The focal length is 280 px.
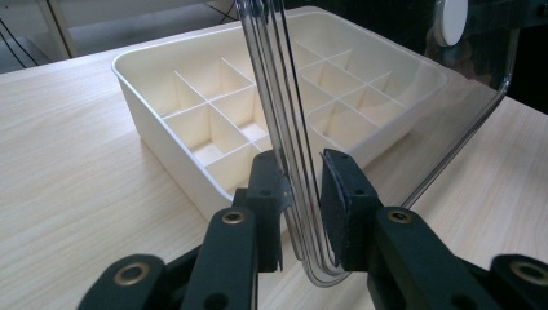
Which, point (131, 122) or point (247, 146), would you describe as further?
point (131, 122)

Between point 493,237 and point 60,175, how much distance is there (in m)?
0.395

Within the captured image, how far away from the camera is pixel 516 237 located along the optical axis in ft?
0.873

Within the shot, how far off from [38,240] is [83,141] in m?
0.100

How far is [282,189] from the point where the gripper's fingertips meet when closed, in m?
0.025

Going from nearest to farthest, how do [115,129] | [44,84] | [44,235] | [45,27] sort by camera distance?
[44,235] < [115,129] < [44,84] < [45,27]

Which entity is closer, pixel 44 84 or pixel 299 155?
pixel 299 155

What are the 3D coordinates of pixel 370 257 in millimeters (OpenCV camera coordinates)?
(27, 29, 78)

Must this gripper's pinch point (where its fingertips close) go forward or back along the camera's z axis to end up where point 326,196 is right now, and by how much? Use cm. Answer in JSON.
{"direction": "back", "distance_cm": 1.8}

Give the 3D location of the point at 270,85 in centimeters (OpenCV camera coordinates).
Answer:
(-0.1, -1.8, 7.3)

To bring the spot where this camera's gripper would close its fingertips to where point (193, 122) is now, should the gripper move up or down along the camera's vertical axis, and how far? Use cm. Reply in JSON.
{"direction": "up", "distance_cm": 3.7}

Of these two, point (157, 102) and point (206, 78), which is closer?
point (157, 102)

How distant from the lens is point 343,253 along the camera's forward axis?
0.081 metres

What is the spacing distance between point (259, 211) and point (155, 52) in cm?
24.0

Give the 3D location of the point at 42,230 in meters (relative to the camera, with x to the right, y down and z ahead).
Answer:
(-0.170, 0.056, 0.204)

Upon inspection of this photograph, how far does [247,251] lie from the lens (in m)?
0.059

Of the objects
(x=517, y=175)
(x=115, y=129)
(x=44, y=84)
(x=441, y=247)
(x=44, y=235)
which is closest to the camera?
(x=441, y=247)

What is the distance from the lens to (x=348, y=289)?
0.208m

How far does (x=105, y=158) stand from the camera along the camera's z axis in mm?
256

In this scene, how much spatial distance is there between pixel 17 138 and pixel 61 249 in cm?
13.1

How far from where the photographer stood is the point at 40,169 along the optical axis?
0.778 feet

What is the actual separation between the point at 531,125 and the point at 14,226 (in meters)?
0.619

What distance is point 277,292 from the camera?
0.200 m

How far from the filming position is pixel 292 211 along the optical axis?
0.093 meters

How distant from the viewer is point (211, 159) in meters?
0.269

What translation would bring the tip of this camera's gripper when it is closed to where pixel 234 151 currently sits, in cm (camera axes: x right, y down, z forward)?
(-4.1, -0.9, 10.7)

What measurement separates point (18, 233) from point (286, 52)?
0.791 ft
